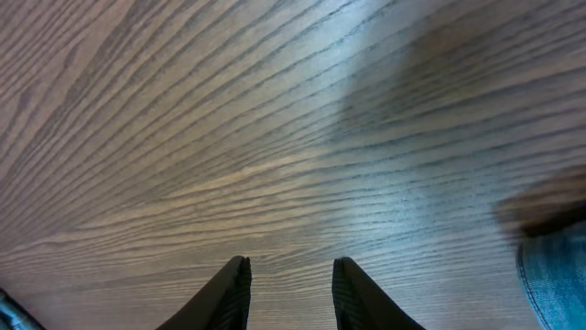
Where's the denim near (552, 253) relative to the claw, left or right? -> right
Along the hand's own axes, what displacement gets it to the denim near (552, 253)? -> right 12.1cm / down 2.3cm / forward 3.6cm
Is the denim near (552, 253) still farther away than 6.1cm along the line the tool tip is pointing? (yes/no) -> no
